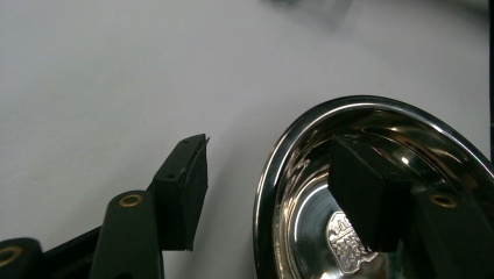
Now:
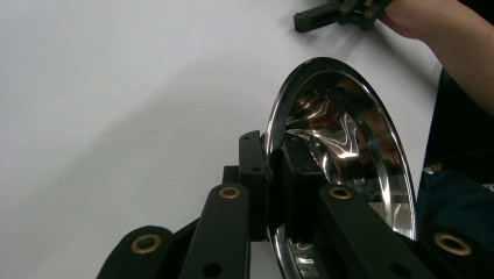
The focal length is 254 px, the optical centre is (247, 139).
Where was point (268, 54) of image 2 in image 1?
[237, 34]
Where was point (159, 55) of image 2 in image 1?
[97, 71]
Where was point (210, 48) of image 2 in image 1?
[160, 47]
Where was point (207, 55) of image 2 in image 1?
[158, 55]
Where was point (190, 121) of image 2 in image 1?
[144, 139]
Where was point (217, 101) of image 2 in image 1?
[176, 107]
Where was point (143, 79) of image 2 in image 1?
[80, 104]
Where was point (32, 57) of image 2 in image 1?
out of view
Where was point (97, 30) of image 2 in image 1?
[19, 63]
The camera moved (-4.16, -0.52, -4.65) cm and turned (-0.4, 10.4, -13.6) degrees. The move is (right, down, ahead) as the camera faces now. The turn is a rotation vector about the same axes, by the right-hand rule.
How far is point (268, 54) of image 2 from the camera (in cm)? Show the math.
In image 1: (237, 34)
Lens distortion: small
Corrected for the turn = (237, 34) rotated by (0.4, -10.4, 13.6) degrees = (216, 25)
Shift in x = 216 - 268 = -52 px
Pixels from centre = 216 - 247 = -31 px
Depth = (focal length · move right - pixels from centre · move ahead) / shift = (254 · (-4.16) - (-31) · (-4.65)) / (-52) = (-1056.64 - 144.15) / (-52) = -1200.79 / (-52) = 23.1 cm
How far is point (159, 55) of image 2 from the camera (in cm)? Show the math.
In image 1: (97, 71)
Lens distortion: small
Corrected for the turn = (97, 71) rotated by (0.4, -10.4, 13.6) degrees = (51, 16)
Shift in x = 51 - 159 = -108 px
Pixels from centre = 51 - 247 = -196 px
Depth = (focal length · move right - pixels from centre · move ahead) / shift = (254 · (-4.16) - (-196) · (-4.65)) / (-108) = (-1056.64 - 911.4) / (-108) = -1968.04 / (-108) = 18.2 cm
